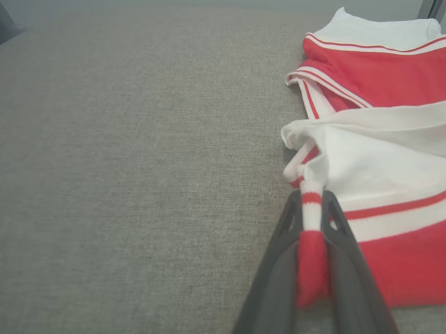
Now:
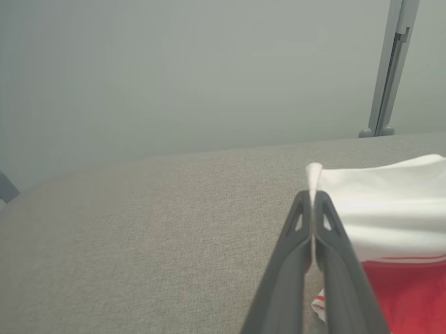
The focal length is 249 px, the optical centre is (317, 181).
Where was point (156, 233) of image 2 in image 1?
[172, 44]
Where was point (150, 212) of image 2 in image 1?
[168, 30]
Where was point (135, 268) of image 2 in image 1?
[148, 64]
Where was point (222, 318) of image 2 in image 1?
[231, 107]
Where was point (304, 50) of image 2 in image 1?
out of view
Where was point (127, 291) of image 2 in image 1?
[138, 77]
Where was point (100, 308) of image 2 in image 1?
[110, 86]
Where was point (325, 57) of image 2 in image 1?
out of view
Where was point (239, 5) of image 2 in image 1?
out of view
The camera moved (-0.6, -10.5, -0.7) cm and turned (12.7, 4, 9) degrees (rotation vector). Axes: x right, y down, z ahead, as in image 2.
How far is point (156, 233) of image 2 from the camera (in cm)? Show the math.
Match in image 1: (172, 44)
Lens distortion: too large to triangulate
Depth by eye ≈ 24.3 cm
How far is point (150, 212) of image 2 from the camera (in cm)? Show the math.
Match in image 1: (168, 30)
Lens distortion: too large to triangulate
Depth by eye ≈ 26.7 cm
